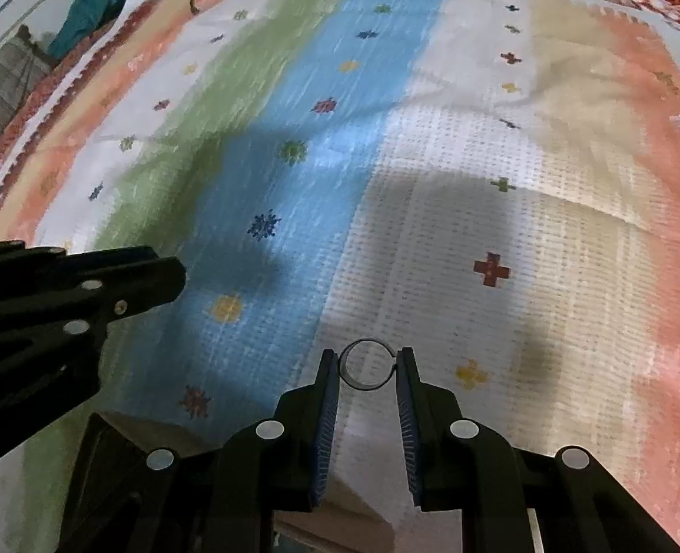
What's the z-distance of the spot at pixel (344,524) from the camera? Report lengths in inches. About 5.1in.
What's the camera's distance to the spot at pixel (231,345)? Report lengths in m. About 0.202m.
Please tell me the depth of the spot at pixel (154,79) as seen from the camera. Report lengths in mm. About 347mm.
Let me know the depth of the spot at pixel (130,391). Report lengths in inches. About 7.8in.
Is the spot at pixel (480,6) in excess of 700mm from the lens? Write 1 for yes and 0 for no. 0
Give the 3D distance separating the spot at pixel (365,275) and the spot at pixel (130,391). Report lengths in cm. About 16.7cm.
